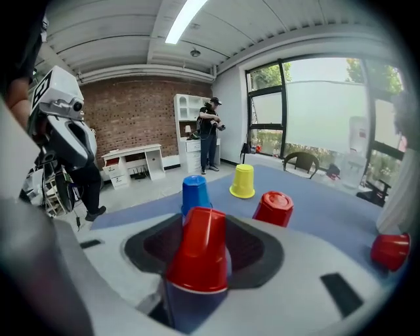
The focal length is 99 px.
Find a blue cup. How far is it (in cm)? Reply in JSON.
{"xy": [195, 192], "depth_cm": 18.2}
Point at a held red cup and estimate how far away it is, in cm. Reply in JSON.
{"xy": [201, 249], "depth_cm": 8.1}
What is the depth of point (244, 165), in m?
0.269
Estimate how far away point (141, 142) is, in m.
2.153
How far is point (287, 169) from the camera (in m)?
1.323
